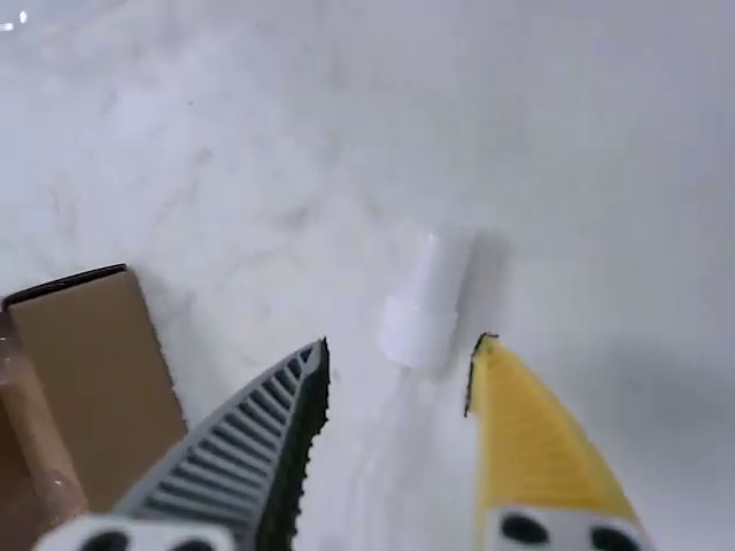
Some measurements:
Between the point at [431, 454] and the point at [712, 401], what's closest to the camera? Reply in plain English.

Of the point at [431, 454] and the point at [712, 401], the shallower in depth is the point at [712, 401].

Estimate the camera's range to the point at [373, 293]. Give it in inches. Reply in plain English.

The camera is separated from the point at [373, 293] by 7.3 inches.

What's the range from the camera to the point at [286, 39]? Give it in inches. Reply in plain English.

The camera is separated from the point at [286, 39] by 6.8 inches.

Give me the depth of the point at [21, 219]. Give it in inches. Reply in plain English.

The distance from the camera to the point at [21, 219] comes out to 10.4 inches.

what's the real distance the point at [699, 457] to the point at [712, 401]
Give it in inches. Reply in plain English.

A string stretched from the point at [699, 457] to the point at [712, 401] would measure 0.7 inches.

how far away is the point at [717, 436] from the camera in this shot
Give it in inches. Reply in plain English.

The point at [717, 436] has a depth from the camera of 5.9 inches.

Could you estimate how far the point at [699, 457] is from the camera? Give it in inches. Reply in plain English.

The z-distance from the camera to the point at [699, 457] is 6.0 inches.

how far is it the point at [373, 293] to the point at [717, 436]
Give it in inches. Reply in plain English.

The distance of the point at [373, 293] from the point at [717, 436] is about 4.4 inches.

